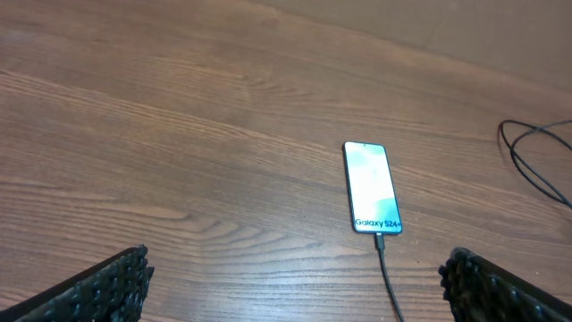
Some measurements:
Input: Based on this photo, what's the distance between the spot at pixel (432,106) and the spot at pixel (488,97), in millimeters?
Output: 172 millimeters
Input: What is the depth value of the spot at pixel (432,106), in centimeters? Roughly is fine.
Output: 60 centimeters
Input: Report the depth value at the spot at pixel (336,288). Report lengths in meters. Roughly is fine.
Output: 0.37 meters
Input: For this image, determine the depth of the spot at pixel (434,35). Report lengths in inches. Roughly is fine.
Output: 27 inches
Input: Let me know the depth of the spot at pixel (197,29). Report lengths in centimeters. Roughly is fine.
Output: 59 centimeters
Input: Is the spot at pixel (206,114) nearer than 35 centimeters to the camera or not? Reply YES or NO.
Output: NO
